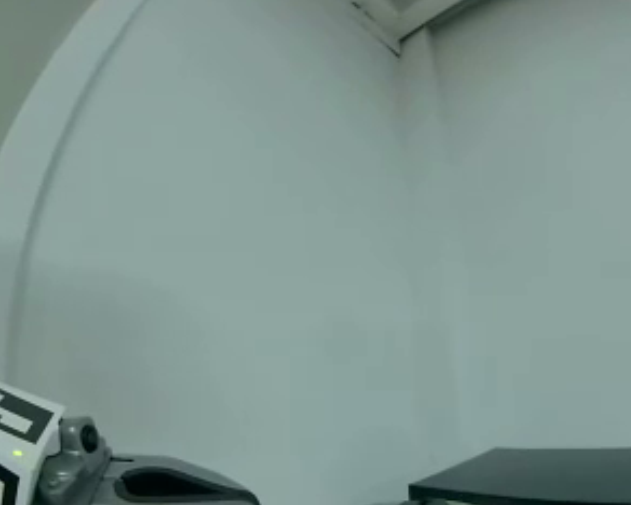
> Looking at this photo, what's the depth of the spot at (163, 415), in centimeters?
50.1 centimeters.
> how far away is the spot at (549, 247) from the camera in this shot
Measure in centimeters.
69.5 centimeters.
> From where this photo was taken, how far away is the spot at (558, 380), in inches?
22.1 inches.
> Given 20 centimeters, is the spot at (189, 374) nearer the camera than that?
Nope.
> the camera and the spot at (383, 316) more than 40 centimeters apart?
Yep.
